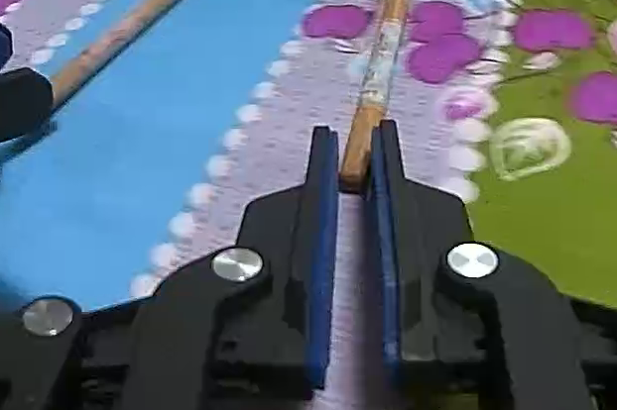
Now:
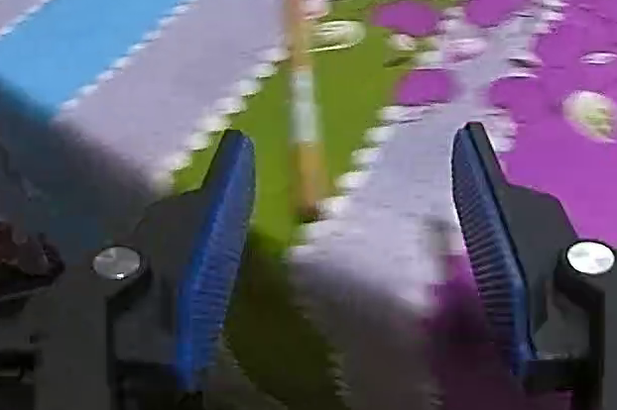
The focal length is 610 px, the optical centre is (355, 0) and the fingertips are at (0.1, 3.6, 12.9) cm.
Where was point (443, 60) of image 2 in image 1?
out of view
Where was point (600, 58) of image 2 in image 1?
out of view
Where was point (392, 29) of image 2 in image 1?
[609, 125]
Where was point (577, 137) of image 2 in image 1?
out of view
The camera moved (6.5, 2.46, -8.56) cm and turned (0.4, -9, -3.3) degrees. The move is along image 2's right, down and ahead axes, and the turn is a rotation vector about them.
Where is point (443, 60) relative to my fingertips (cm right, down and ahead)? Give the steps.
Same point in image 1: out of view, so can't triangulate
Depth ≈ 19.1 cm
Right of the camera = (x − centre x) × depth / focal length = (443 − 355) × 19.1 / 610 = 2.8 cm
Down from the camera = (y − centre y) × depth / focal length = (60 − 0) × 19.1 / 610 = 1.9 cm
From the fingertips = (right, down, depth) − fingertips = (2.8, 1.9, 19.1) − (0.1, 3.6, 12.9) = (2.7, -1.7, 6.2) cm
Is that point where the fingertips would close? no
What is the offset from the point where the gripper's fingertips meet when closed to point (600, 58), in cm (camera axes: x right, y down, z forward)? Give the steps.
Same point in image 1: out of view, so can't triangulate
Depth ≈ 18.0 cm
Right of the camera ≈ 7.7 cm
Down from the camera ≈ 1.8 cm
From the fingertips = (right, down, depth) − fingertips = (7.7, 1.8, 18.0) − (0.1, 3.6, 12.9) = (7.6, -1.8, 5.1) cm
Is that point where the fingertips would close? no
